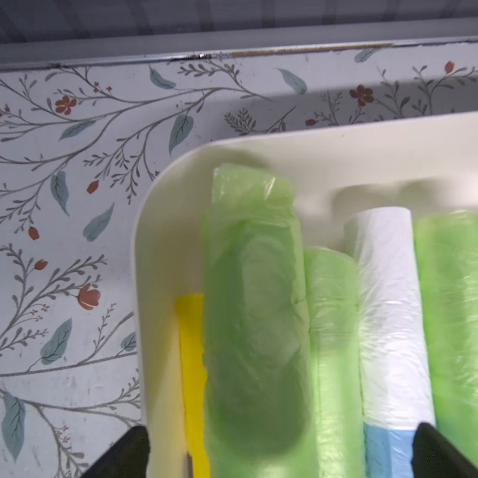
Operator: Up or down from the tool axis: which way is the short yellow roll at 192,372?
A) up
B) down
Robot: B) down
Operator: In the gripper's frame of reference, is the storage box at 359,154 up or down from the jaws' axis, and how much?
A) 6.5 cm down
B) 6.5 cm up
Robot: B) 6.5 cm up
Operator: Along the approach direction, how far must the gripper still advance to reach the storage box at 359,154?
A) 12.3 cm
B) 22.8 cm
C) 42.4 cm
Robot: A) 12.3 cm
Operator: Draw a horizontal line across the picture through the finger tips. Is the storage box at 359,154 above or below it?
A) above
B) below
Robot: A) above
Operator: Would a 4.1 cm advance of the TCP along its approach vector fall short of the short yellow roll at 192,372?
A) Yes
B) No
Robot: A) Yes
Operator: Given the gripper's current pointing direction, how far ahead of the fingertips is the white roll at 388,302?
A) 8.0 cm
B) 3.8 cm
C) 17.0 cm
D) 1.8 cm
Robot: A) 8.0 cm
